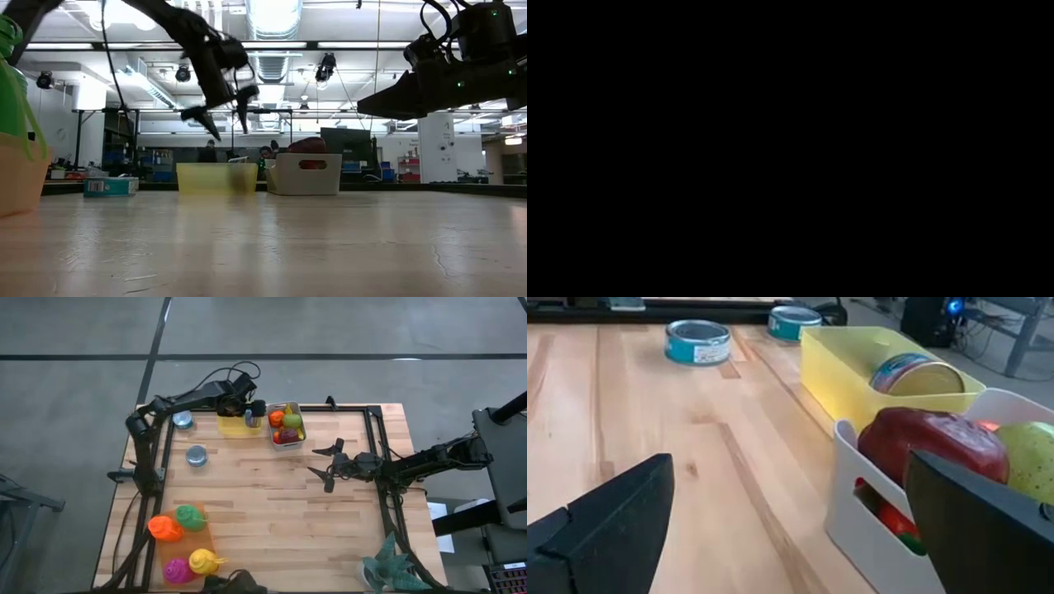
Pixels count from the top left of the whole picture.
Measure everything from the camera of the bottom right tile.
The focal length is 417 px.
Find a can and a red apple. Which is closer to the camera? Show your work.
Can: at (915, 374), depth ≈ 38.3 cm
Red apple: at (934, 438), depth ≈ 21.7 cm
Comparison: 21.7 < 38.3
Answer: red apple
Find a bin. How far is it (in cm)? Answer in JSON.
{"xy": [857, 498], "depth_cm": 25.6}
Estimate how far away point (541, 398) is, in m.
0.417
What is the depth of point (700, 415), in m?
0.425
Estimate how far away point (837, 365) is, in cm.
42.0
